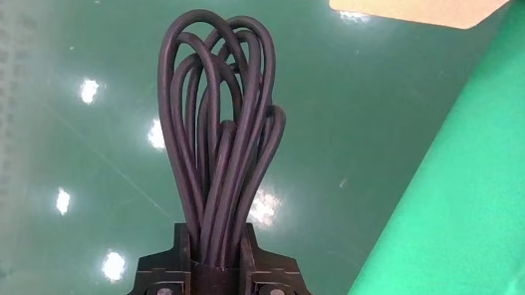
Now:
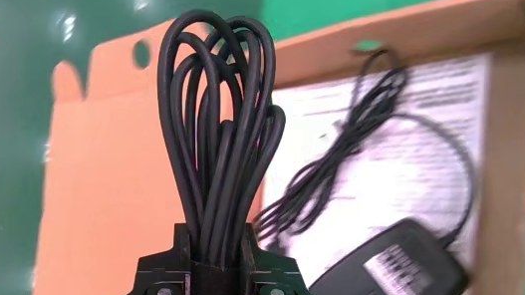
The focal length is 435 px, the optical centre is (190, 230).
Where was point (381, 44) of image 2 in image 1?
out of view
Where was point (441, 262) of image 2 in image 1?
out of view
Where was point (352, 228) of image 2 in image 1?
out of view
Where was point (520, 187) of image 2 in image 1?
out of view
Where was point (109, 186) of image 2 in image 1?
out of view
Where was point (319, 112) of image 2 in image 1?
out of view
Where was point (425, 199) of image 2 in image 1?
out of view
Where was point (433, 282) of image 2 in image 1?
out of view
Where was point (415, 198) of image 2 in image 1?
out of view
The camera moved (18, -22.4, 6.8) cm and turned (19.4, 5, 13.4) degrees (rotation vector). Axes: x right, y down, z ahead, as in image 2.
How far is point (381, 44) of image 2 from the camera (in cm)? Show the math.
In image 1: out of view, so can't triangulate
Estimated depth: about 25.5 cm
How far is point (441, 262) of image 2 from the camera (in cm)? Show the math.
In image 1: out of view, so can't triangulate
Estimated depth: about 23.3 cm
